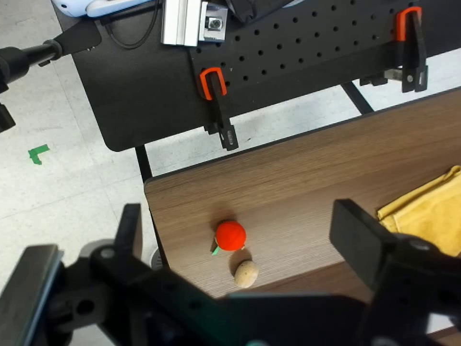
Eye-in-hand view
**To move the yellow terry-cloth towel near 431,214 closer to the middle of the picture, which way would it have to go, left or right?**
left

**Which image half, left or right, should the arm drop a lid in so it is on the other side from the part of the yellow terry-cloth towel near 431,214?**
left

